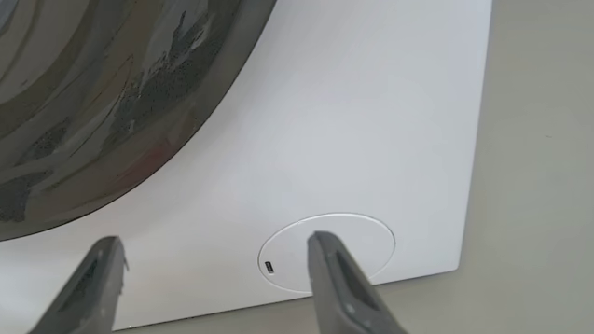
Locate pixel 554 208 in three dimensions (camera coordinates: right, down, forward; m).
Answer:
(0.233, 0.039, 0.465)

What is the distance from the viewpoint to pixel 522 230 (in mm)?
457

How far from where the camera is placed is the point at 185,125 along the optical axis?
221mm

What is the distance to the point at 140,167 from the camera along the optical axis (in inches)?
9.26

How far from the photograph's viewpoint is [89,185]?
0.235m

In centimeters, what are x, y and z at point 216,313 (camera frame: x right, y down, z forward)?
(-7.5, 13.9, 42.6)

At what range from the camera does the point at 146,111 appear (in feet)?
0.678

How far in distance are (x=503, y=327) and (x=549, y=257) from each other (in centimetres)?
8.0

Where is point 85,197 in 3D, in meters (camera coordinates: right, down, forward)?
(-0.118, 0.018, 0.241)

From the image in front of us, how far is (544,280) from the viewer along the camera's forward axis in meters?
0.426

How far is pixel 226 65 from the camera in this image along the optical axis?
201mm

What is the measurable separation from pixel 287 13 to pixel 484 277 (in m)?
0.326

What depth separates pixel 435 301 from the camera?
1.388ft

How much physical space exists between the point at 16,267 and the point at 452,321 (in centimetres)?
36.2

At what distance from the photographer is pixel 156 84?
0.642 ft
